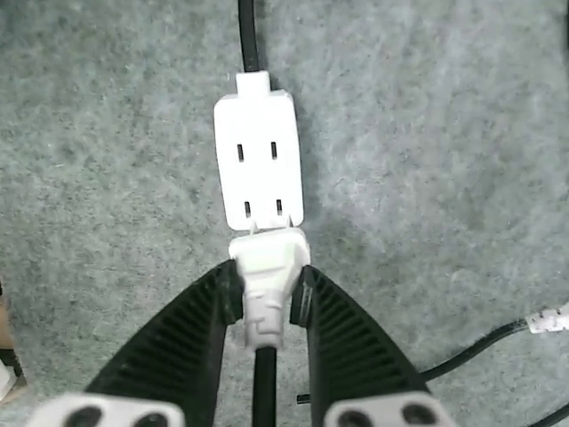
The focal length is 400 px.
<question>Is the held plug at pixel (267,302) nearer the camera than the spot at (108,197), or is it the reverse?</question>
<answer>That would be the held plug at pixel (267,302).</answer>
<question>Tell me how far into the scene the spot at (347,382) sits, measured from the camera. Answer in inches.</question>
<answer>I'd say 3.3 inches.</answer>
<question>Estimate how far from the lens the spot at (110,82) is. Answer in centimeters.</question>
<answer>Maybe 15.1 centimeters.</answer>
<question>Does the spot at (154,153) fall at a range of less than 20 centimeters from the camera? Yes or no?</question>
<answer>Yes</answer>
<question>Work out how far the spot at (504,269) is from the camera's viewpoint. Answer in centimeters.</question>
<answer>About 18.7 centimeters from the camera.</answer>
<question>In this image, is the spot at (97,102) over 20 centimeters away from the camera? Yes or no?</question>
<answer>No</answer>
